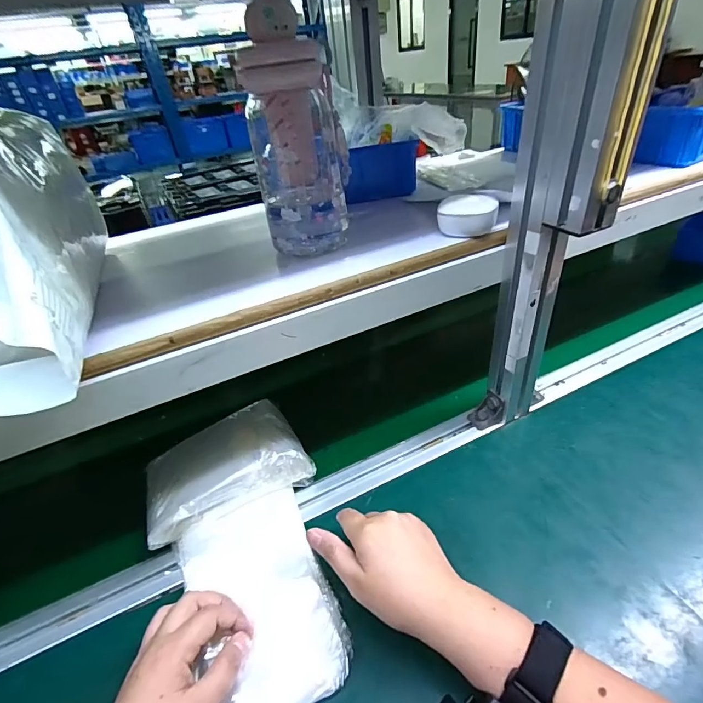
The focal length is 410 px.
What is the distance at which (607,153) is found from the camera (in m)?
0.306

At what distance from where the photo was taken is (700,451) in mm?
446

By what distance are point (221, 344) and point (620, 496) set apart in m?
0.423

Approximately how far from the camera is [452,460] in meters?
0.478

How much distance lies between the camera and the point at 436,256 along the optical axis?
1.285ft

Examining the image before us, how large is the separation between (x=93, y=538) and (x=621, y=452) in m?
0.677

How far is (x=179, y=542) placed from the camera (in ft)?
1.325

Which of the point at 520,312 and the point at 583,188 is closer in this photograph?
the point at 583,188

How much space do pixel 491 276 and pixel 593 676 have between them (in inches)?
13.45

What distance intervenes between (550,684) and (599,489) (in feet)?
0.782

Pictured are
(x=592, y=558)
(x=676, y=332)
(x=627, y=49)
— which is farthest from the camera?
(x=676, y=332)

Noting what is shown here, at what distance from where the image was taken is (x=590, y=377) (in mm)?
577

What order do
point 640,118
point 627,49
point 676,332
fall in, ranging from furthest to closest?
1. point 676,332
2. point 640,118
3. point 627,49

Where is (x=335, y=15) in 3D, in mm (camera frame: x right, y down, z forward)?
(-21, -446, 576)

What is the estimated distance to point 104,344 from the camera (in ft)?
1.020

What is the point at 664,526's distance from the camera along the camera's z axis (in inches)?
15.07

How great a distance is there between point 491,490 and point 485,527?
0.048 meters

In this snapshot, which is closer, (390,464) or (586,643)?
(586,643)

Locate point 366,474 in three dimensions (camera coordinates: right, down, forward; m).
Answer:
(0.019, 0.145, 0.476)

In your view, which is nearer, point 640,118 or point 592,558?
point 640,118

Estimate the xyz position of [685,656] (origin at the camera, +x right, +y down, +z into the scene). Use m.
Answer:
(0.256, 0.234, 0.297)

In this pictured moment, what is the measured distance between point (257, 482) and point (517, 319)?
321mm

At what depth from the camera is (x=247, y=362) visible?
1.157 ft
